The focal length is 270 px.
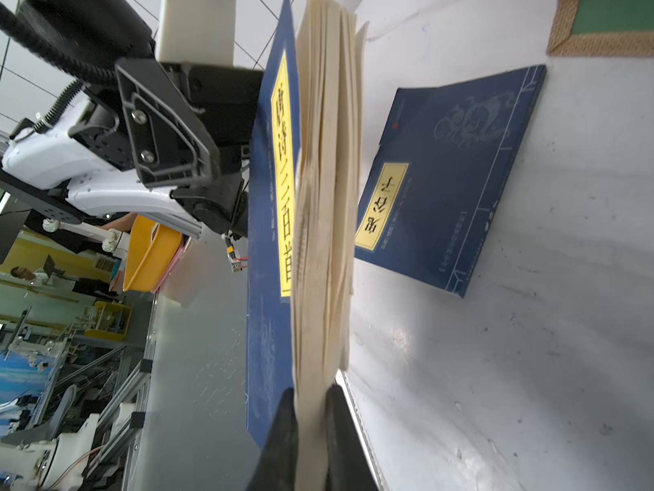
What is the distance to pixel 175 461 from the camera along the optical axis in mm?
411

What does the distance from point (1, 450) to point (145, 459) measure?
1.454 feet

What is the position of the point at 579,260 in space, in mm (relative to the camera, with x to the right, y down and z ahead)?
(152, 8, 174)

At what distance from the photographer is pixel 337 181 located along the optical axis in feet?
0.310

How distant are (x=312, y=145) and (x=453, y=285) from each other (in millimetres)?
169

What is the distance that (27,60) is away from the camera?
452 mm

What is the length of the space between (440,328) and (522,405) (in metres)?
0.062

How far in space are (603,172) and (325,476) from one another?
0.226 metres

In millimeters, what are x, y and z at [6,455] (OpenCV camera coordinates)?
(-741, 452, 591)

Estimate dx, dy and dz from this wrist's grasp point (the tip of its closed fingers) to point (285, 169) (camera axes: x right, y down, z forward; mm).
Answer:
(-13, -80, 17)

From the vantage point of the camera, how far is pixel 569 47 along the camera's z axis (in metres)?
0.220

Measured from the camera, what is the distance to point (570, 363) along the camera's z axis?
161 millimetres

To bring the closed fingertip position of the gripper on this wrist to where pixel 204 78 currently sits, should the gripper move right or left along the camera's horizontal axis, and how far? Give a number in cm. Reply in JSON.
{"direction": "left", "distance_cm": 7.3}

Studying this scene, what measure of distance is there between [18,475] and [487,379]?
3.316ft

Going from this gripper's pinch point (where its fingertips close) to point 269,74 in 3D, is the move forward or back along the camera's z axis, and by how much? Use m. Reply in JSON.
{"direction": "forward", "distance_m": 0.034}

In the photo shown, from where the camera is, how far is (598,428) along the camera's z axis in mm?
146

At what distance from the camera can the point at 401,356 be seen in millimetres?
228

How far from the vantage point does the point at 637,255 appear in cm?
15.9

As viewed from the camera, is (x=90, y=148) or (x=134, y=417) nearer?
(x=90, y=148)

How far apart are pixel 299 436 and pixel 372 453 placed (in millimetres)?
174

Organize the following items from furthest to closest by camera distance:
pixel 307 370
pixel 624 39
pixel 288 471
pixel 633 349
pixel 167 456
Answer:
pixel 167 456 → pixel 624 39 → pixel 633 349 → pixel 307 370 → pixel 288 471

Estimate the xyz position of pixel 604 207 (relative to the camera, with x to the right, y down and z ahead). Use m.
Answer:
(0.167, -0.022, 0.175)

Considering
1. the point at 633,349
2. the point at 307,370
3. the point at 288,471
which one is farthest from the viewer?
the point at 633,349

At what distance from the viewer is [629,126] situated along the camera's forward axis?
0.594ft

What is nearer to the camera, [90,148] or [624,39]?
[624,39]

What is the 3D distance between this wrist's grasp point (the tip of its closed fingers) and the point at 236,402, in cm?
32.1

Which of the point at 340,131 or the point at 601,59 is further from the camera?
the point at 601,59
